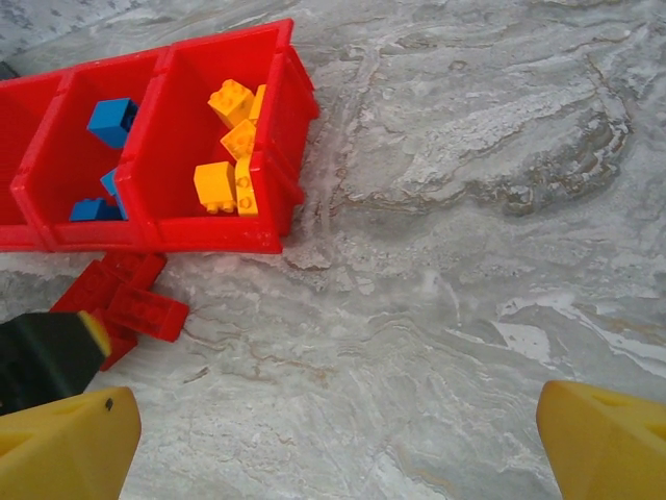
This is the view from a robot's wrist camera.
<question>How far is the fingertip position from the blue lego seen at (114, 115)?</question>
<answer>Approximately 37.4 centimetres</answer>
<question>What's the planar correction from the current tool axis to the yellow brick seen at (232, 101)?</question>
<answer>9.0 centimetres to the left, then 3.8 centimetres up</answer>
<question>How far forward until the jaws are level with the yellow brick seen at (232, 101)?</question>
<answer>Approximately 31.2 centimetres</answer>
